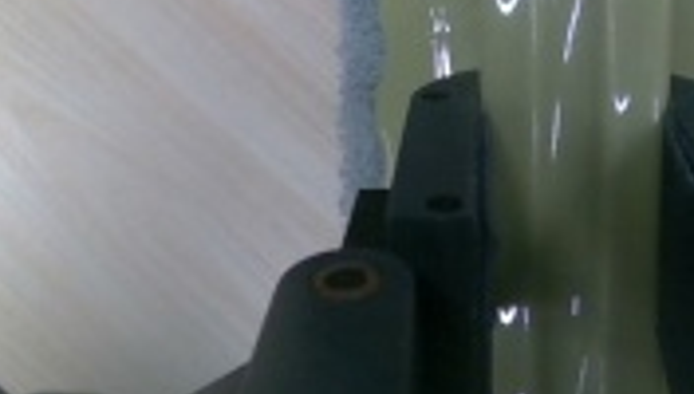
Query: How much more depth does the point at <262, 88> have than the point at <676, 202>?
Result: Roughly 17.6 cm.
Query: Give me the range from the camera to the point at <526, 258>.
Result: Roughly 9.2 cm.
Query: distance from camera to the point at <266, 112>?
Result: Roughly 26.0 cm.
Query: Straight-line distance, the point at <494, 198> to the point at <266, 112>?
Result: Roughly 17.4 cm.
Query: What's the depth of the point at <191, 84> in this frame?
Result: Roughly 26.3 cm.
